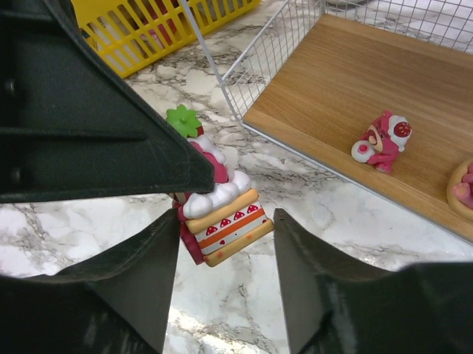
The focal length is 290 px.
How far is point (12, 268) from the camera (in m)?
0.40
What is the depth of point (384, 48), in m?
0.35
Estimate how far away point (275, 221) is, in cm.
14.4
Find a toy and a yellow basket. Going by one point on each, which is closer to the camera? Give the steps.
Toy: at (385, 139), depth ≈ 25.7 cm
Yellow basket: at (131, 33), depth ≈ 39.3 cm
Compare the depths: 25.7 < 39.3
Answer: toy
